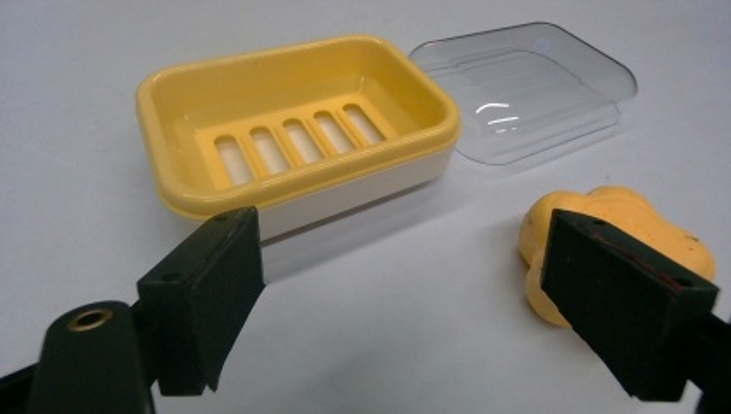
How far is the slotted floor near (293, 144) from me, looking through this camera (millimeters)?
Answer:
Around 191 mm.
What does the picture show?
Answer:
A dark two-jawed gripper reaches over a pale surface holding a yellow and white slotted dish, a clear plastic lid and a yellow-orange lobed object.
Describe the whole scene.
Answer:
A yellow dish with a slotted bottom and a white base sits on a plain pale surface, with a clear plastic lid lying behind it to the right. A rounded, lobed yellow-orange object rests at the right, partly hidden by a gripper jaw. Two dark jaws come in from the lower left and lower right.
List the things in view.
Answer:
A slotted yellow and white dish, a clear plastic lid, a yellow-orange lobed object and two dark gripper jaws.
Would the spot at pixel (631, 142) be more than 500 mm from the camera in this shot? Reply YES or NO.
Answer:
NO
